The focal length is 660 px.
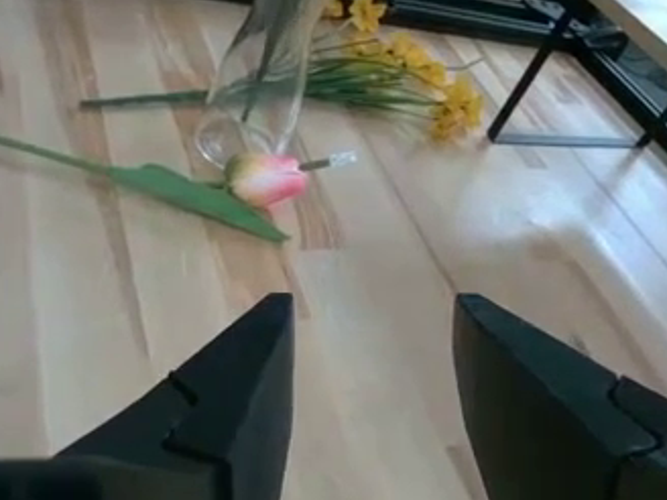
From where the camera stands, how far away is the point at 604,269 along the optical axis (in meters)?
0.48

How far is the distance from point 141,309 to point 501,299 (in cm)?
21.9

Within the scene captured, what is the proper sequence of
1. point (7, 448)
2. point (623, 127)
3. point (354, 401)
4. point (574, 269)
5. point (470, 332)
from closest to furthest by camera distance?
point (470, 332)
point (7, 448)
point (354, 401)
point (574, 269)
point (623, 127)

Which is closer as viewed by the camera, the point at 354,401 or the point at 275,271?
the point at 354,401

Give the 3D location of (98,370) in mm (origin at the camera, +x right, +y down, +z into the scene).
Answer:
(-102, 52, 288)

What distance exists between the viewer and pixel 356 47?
0.54 meters

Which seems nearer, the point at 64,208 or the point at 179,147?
the point at 64,208

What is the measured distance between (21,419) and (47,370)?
2.4 cm

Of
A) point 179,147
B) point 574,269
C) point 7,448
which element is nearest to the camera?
point 7,448

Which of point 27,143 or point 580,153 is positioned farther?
point 580,153

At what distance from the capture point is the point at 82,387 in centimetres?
28.1

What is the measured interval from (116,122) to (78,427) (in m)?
0.20

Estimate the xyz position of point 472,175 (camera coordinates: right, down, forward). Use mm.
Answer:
(105, -57, 499)

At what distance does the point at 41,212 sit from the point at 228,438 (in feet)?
1.00

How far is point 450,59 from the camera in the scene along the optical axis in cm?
62.1

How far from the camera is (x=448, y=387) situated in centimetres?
35.3

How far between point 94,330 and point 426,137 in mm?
306

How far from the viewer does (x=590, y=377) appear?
0.07 m

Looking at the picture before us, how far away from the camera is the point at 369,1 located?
549 millimetres

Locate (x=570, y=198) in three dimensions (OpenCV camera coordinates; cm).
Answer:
(18.8, -4.2, 52.7)

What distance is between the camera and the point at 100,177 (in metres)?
0.36

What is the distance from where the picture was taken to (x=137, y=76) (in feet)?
1.44

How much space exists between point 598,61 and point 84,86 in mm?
557
